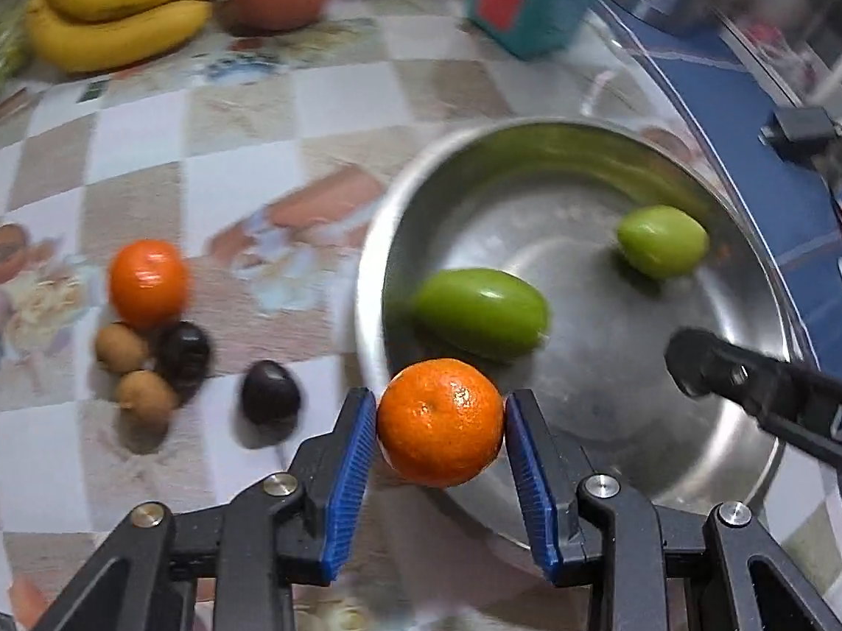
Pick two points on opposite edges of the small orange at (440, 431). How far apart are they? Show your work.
True span ~ 3.6 cm
Endpoints: (440, 358), (440, 487)
Apparent span = 487 - 358 = 129 px
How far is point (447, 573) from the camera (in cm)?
15.9
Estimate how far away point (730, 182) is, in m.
0.294
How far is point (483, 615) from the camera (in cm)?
15.2
